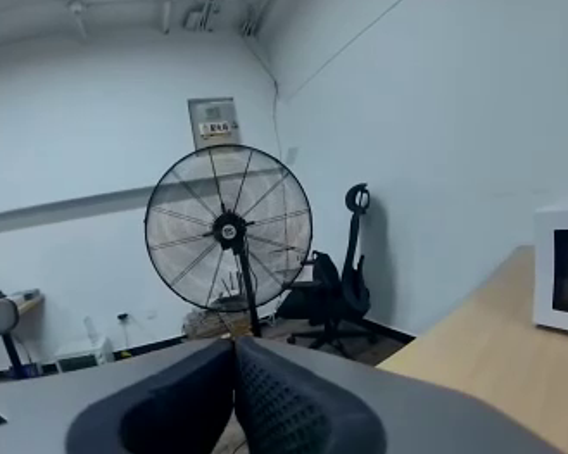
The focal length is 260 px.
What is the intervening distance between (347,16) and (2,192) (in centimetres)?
345.4

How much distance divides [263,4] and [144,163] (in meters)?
2.303

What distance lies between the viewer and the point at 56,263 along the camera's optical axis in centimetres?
189.6

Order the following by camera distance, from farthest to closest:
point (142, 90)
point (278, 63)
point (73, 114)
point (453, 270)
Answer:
point (278, 63)
point (142, 90)
point (73, 114)
point (453, 270)

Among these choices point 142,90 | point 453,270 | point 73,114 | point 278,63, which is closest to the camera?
point 453,270

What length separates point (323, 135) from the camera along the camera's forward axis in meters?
2.458

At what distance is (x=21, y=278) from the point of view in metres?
1.719

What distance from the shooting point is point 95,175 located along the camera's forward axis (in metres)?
2.060

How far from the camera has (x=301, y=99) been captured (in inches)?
102.68

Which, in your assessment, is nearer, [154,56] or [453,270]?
[453,270]

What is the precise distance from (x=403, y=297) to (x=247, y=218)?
4.716 feet

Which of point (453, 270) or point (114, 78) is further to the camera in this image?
point (114, 78)

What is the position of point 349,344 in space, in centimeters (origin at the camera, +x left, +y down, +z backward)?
(-56.8, 97.8, -217.7)

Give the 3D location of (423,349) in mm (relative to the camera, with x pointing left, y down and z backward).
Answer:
(-338, 288, -591)

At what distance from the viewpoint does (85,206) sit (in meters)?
2.047

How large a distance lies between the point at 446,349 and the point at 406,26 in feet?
6.143

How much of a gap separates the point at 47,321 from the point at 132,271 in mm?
982

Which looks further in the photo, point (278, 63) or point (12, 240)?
point (278, 63)

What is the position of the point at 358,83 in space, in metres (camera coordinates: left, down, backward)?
(-0.622, -1.118, -1.961)

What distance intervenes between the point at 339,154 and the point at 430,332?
191.2 cm

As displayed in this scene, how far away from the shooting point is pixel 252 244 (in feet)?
4.442

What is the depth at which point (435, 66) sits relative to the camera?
55.67 inches

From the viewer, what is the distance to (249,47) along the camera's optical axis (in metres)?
2.919
